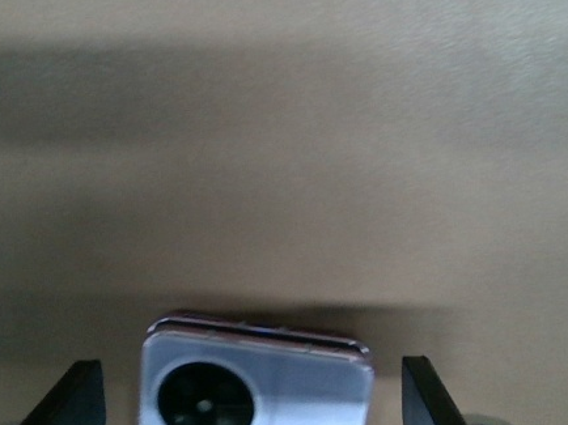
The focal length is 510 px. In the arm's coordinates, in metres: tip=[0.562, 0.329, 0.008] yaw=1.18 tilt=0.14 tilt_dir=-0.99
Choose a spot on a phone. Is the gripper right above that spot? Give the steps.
Phone: at (254, 411)
Where the gripper would land: (253, 366)
Error right in the picture: about 0.001 m
Error up in the picture: about -0.011 m
Picture right, in the arm's axes = (cos(yaw), sin(yaw)) = (cos(1.18), sin(1.18)) = (0.381, 0.925)
Picture up, in the arm's axes = (-sin(yaw), cos(yaw)) = (-0.925, 0.381)
Move = error right * picture right + error up * picture up = 0.001 * (0.381, 0.925) + (-0.011) * (-0.925, 0.381) = (0.011, -0.003) m
Target = tip + move = (0.562, 0.329) + (0.011, -0.003) = (0.573, 0.326) m
Distance to move = sqrt(0.011^2 + (-0.003)^2) = 0.011 m
Lined up (within 0.02 m)? 0.011 < 0.02, so yes
